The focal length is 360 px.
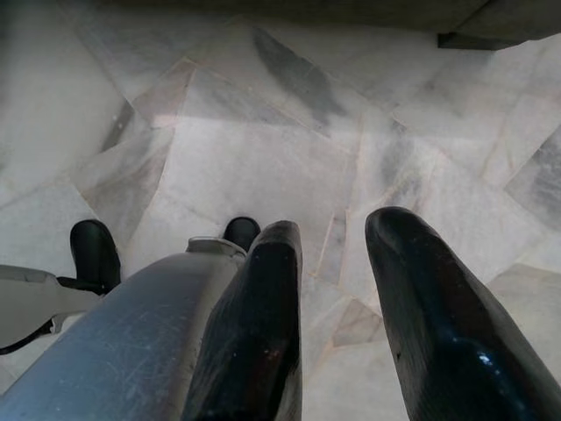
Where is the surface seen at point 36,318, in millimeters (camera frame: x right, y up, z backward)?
(-285, -133, -411)

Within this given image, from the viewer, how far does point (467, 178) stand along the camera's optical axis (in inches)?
27.12

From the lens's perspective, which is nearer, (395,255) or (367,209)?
(395,255)

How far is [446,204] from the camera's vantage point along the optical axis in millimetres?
688

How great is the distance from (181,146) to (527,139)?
672 millimetres

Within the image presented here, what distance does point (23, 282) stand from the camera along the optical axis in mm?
398

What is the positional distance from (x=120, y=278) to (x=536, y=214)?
2.686 feet

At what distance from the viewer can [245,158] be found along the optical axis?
0.649 meters

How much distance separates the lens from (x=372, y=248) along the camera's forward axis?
0.097 meters

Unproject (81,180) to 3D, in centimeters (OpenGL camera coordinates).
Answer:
(-35.6, 4.5, -62.9)

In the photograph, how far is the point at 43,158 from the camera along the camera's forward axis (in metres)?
0.622

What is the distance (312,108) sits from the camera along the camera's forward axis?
2.149 ft

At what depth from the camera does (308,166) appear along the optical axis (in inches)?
25.94

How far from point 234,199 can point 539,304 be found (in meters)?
0.654

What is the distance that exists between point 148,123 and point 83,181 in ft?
0.509

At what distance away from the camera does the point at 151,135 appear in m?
0.635

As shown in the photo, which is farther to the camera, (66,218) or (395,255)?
(66,218)

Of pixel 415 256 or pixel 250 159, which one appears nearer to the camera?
pixel 415 256

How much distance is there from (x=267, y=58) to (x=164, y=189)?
1.001 ft

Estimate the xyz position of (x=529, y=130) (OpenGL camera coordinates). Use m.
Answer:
(0.494, 0.149, -0.695)

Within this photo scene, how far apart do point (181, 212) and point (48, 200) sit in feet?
0.765
